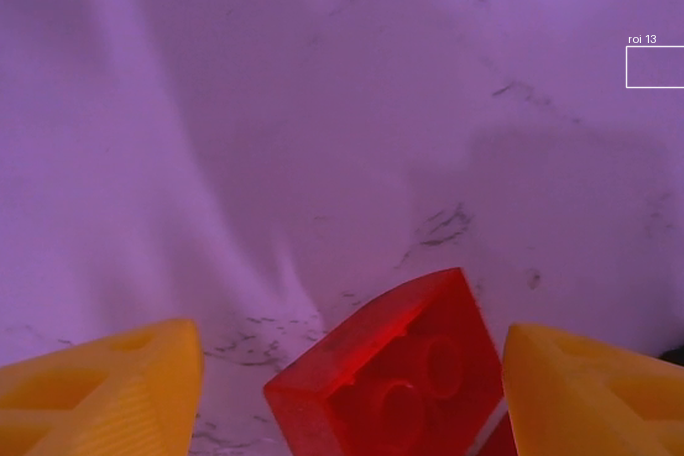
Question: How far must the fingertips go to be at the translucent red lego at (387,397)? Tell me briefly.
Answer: 0.5 inches from the fingertips.

